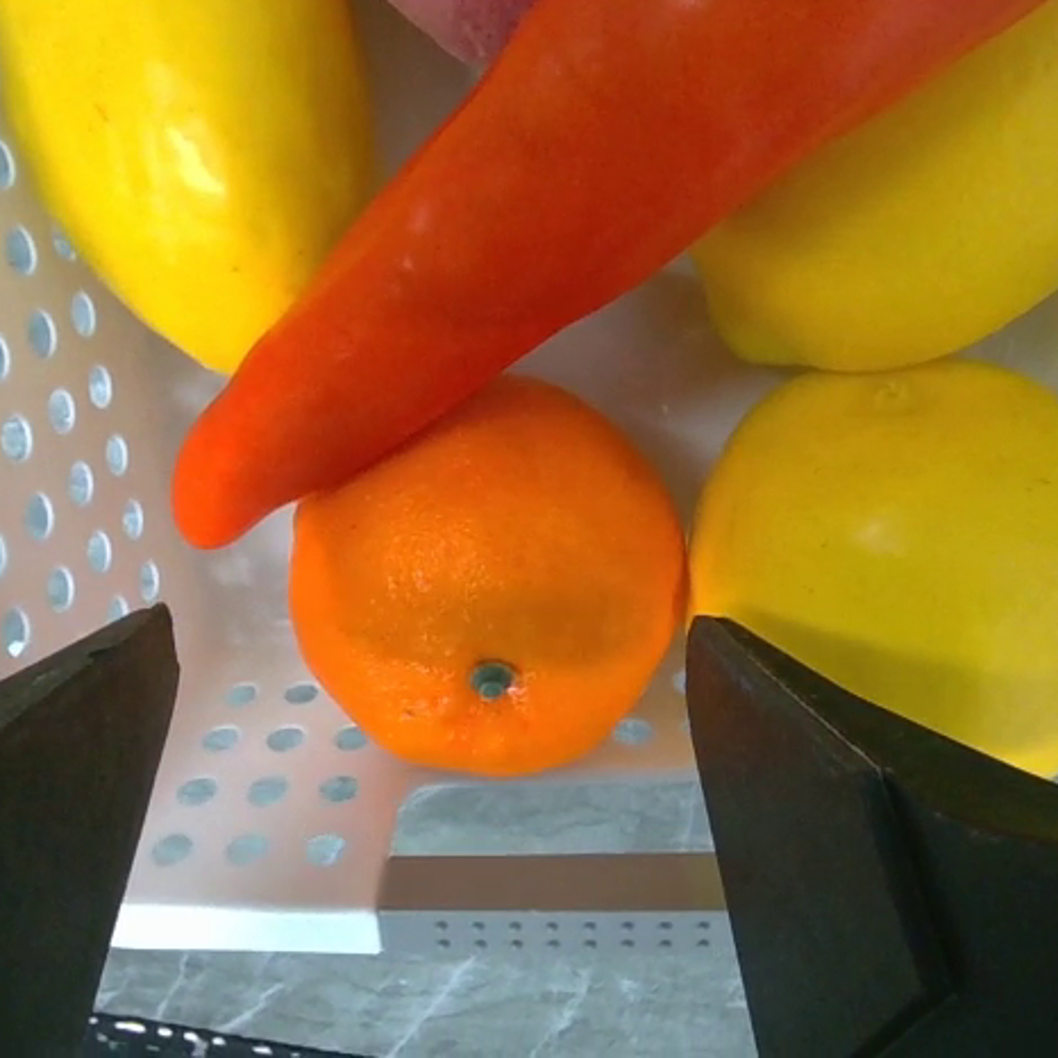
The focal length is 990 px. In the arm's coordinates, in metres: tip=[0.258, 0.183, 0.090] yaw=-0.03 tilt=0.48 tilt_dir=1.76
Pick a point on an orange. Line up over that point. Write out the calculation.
Orange: pixel (489, 559)
Spot straight below the gripper: (438, 607)
Error right in the picture ≈ 0.008 m
Error up in the picture ≈ 0.007 m
Picture right, in the arm's axes = (cos(yaw), sin(yaw)) = (cos(-0.03), sin(-0.03)) = (1.000, -0.030)
Picture up, in the arm's axes = (-sin(yaw), cos(yaw)) = (0.030, 1.000)
Move = error right * picture right + error up * picture up = 0.008 * (1.000, -0.030) + 0.007 * (0.030, 1.000) = (0.008, 0.007) m
Target = tip + move = (0.258, 0.183) + (0.008, 0.007) = (0.266, 0.190) m
Distance to move = sqrt(0.008^2 + 0.007^2) = 0.011 m
Lined up to begin with (within 0.02 m)? 0.011 < 0.02, so yes
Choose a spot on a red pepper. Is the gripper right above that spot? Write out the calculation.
Red pepper: pixel (675, 76)
Spot straight below the gripper: (438, 607)
Error right in the picture ≈ 0.030 m
Error up in the picture ≈ 0.077 m
Picture right, in the arm's axes = (cos(yaw), sin(yaw)) = (cos(-0.03), sin(-0.03)) = (1.000, -0.030)
Picture up, in the arm's axes = (-sin(yaw), cos(yaw)) = (0.030, 1.000)
Move = error right * picture right + error up * picture up = 0.030 * (1.000, -0.030) + 0.077 * (0.030, 1.000) = (0.032, 0.076) m
Target = tip + move = (0.258, 0.183) + (0.032, 0.076) = (0.290, 0.259) m
Distance to move = sqrt(0.032^2 + 0.076^2) = 0.082 m
Lined up (within 0.02 m)? 0.082 >= 0.02, so no
